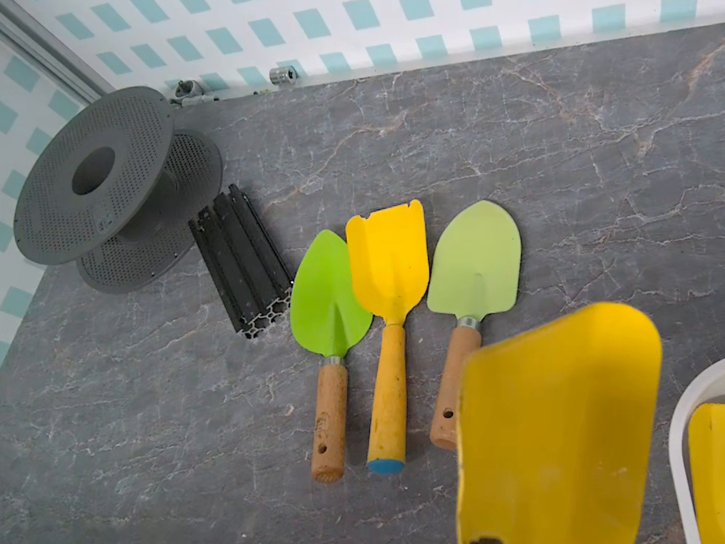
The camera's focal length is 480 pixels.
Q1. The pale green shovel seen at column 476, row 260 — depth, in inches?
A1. 14.8 inches

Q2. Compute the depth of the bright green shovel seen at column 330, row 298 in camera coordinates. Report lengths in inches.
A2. 16.9 inches

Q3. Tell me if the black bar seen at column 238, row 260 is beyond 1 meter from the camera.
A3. no

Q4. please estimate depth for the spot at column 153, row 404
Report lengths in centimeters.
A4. 47.7 centimeters

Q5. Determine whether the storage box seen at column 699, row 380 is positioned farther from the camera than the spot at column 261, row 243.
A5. no

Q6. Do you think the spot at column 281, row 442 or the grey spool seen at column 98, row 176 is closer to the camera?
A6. the spot at column 281, row 442

